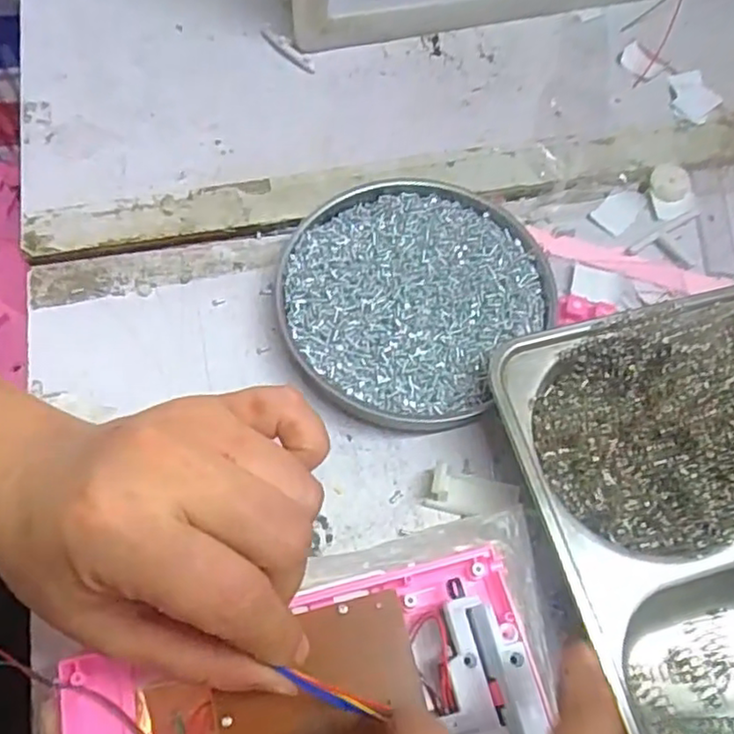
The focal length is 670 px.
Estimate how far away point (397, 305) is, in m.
0.331
